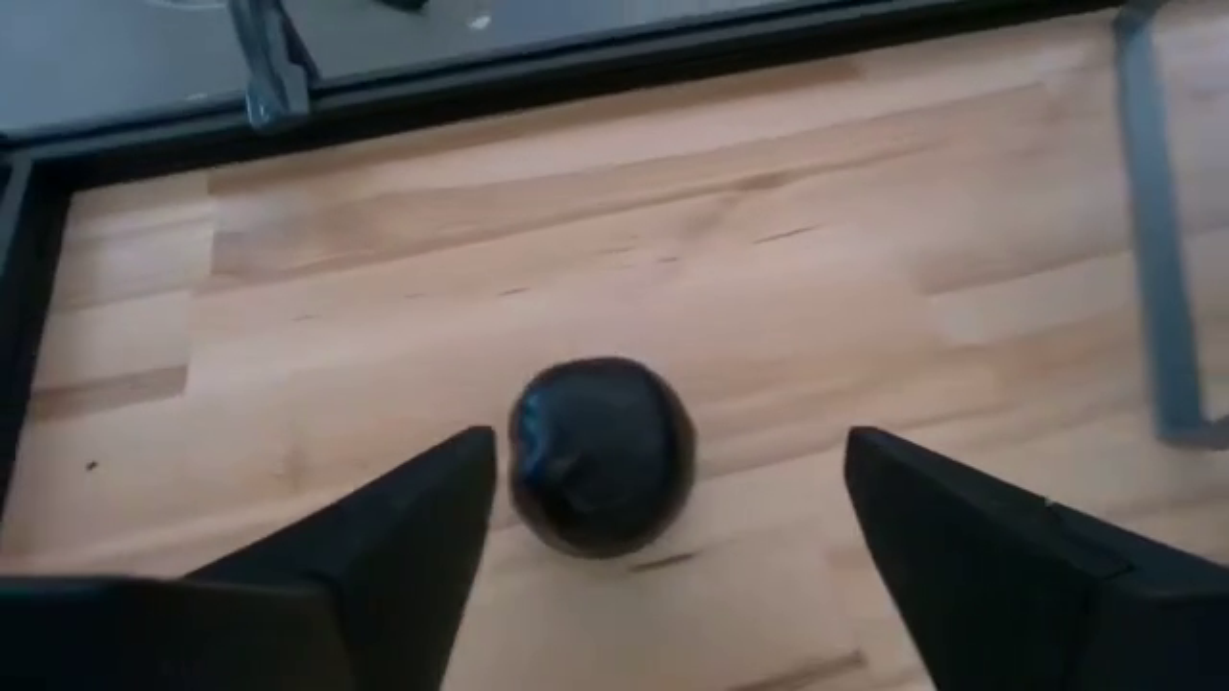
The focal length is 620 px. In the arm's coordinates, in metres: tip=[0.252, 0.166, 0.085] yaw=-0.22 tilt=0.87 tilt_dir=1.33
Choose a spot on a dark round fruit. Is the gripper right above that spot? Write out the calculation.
Dark round fruit: pixel (600, 457)
Spot straight below the gripper: (650, 546)
Gap right in the picture ≈ -0.015 m
Gap up in the picture ≈ 0.019 m
Picture right, in the arm's axes = (cos(yaw), sin(yaw)) = (cos(-0.22), sin(-0.22)) = (0.976, -0.218)
Picture up, in the arm's axes = (-sin(yaw), cos(yaw)) = (0.218, 0.976)
Move = gap right × picture right + gap up × picture up = -0.015 × (0.976, -0.218) + 0.019 × (0.218, 0.976) = (-0.010, 0.022) m
Target = tip + move = (0.252, 0.166) + (-0.010, 0.022) = (0.242, 0.188) m
Distance to move = √((-0.010)² + 0.022²) = 0.024 m
Lined up (within 0.02 m)? 0.024 ≥ 0.02, so no
